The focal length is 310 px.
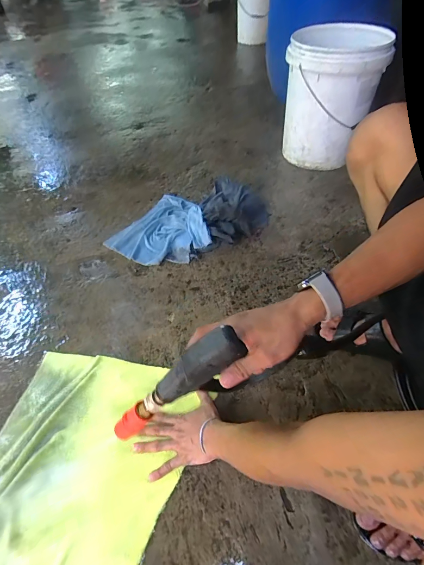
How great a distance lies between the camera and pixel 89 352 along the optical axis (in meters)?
0.690

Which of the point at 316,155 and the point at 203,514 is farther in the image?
the point at 316,155

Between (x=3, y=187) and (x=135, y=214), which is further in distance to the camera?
(x=3, y=187)

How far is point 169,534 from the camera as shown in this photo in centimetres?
47.9

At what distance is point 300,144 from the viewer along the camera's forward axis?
3.595 feet

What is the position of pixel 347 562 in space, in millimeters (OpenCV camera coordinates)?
(196, 404, 449)

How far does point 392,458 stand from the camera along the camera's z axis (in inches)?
7.73

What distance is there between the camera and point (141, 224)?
3.209 ft

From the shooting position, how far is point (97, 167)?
1.226 metres

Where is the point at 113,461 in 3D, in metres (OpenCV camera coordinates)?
(-0.171, 0.310, 0.539)

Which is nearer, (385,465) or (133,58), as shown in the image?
(385,465)

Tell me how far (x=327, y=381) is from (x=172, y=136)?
1199 mm

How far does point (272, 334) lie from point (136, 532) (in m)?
0.400

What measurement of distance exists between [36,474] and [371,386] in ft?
2.067

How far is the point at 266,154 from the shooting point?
1237 millimetres

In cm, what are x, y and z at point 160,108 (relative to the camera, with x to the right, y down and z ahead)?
(-26.0, -87.8, 157.3)

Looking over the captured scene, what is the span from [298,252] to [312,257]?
4.1 centimetres

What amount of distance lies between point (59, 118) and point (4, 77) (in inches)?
35.07

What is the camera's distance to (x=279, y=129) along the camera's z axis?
1.347 metres

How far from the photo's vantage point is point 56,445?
561mm

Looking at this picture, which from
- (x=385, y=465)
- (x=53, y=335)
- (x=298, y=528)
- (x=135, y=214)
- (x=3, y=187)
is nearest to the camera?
(x=385, y=465)

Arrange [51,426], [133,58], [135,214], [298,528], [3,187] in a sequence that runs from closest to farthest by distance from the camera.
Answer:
[298,528] < [51,426] < [135,214] < [3,187] < [133,58]

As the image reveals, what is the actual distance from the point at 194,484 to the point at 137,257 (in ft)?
1.900
